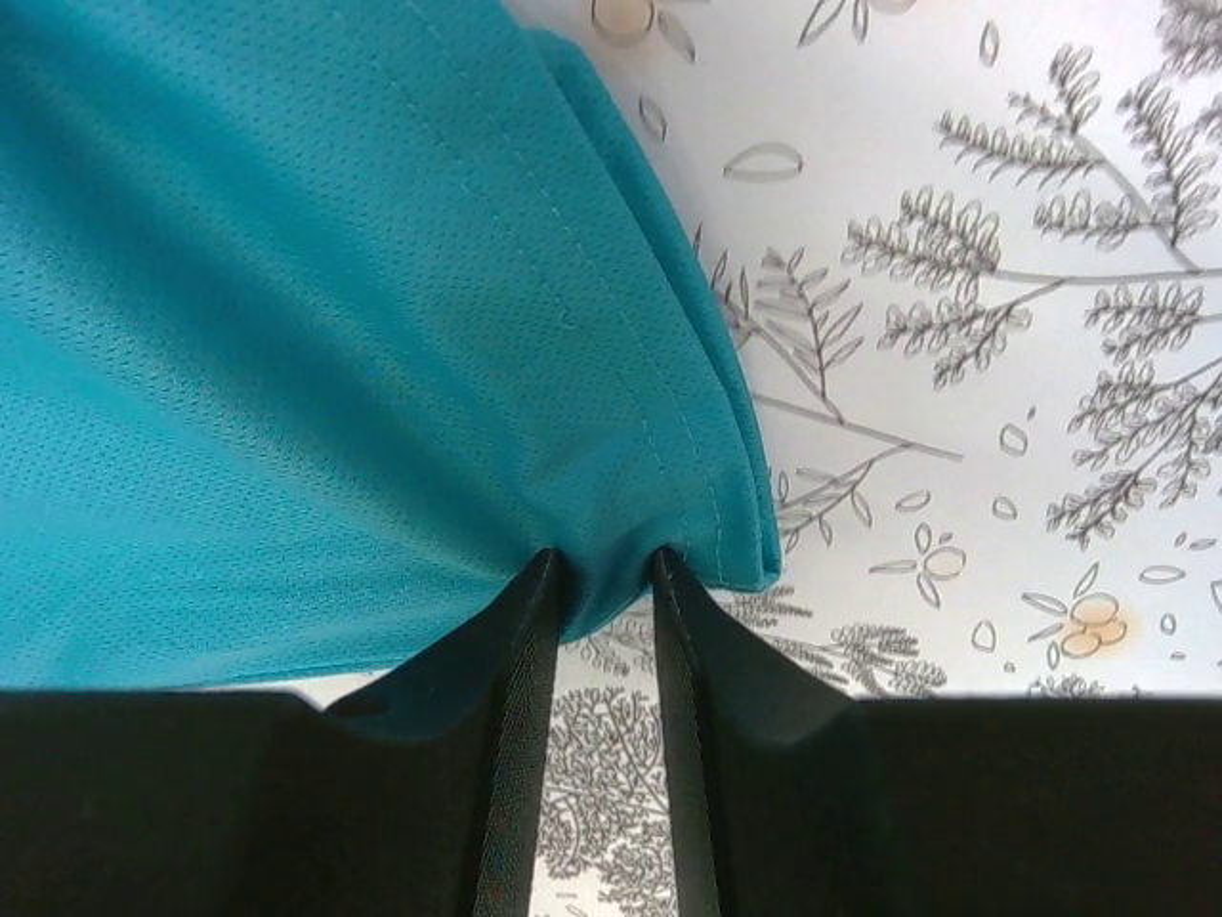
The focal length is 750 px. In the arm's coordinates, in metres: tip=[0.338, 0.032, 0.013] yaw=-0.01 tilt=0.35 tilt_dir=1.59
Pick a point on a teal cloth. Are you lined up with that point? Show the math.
Teal cloth: pixel (363, 333)
Going straight down, the gripper lands at: (604, 563)
Error right in the image ≈ -0.040 m
Error up in the image ≈ 0.048 m
Image right, in the arm's axes = (cos(yaw), sin(yaw)) = (cos(-0.01), sin(-0.01)) = (1.000, -0.010)
Image up, in the arm's axes = (-sin(yaw), cos(yaw)) = (0.010, 1.000)
Move = error right × image right + error up × image up = -0.040 × (1.000, -0.010) + 0.048 × (0.010, 1.000) = (-0.040, 0.048) m
New position = tip + move = (0.338, 0.032) + (-0.040, 0.048) = (0.298, 0.080) m
Distance to move = √((-0.040)² + 0.048²) = 0.062 m
Lined up (within 0.02 m)? 0.062 ≥ 0.02, so no
